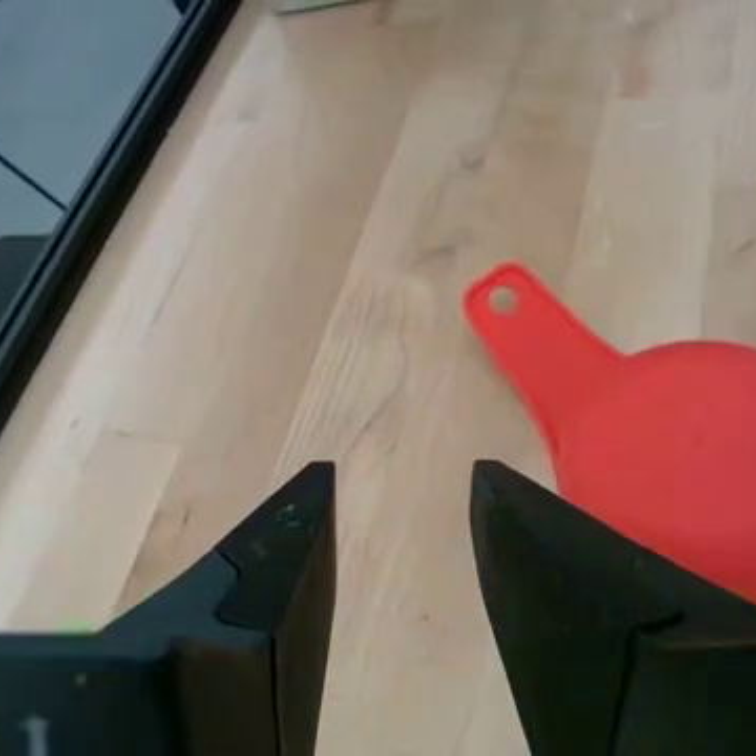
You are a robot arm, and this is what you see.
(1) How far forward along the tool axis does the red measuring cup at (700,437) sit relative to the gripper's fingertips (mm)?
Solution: 54
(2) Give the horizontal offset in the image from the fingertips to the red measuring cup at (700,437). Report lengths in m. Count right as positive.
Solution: 0.077
